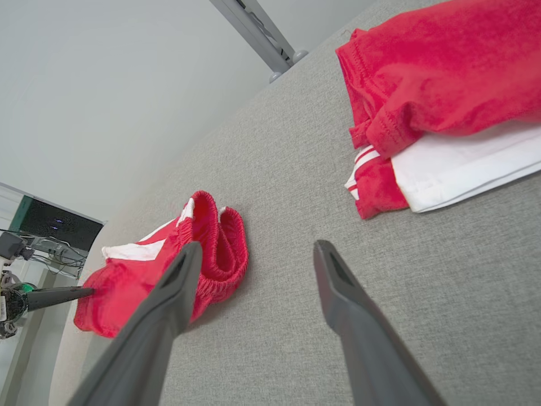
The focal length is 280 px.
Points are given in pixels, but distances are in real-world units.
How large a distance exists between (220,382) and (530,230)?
249 millimetres

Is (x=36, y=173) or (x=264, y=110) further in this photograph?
(x=36, y=173)

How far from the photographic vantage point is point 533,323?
0.436 ft

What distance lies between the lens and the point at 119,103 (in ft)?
2.433

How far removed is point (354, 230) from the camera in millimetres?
210

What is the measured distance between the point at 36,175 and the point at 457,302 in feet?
4.065

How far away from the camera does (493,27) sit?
0.592ft

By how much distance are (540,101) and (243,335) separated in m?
0.251

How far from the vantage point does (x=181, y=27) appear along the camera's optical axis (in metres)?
0.609

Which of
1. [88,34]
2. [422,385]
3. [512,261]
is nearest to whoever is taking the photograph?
[422,385]

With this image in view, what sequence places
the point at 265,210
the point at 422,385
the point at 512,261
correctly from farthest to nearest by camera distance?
the point at 265,210 > the point at 512,261 > the point at 422,385

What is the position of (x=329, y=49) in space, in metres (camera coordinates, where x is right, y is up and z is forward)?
(0.074, 0.194, 0.370)

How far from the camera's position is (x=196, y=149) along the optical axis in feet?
1.651

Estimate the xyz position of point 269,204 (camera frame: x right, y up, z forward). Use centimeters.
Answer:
(-0.1, -0.1, 28.3)

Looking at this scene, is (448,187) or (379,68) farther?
(379,68)

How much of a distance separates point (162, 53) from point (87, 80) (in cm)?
21.8

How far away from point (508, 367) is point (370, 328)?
12.2 cm

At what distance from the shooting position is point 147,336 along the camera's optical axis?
0.206ft

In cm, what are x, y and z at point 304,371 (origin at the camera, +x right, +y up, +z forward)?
(2.4, -12.2, 19.3)

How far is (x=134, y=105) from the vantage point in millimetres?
749

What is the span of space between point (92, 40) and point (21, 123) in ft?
1.269

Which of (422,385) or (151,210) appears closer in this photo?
(422,385)

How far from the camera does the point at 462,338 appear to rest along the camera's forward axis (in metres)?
0.148
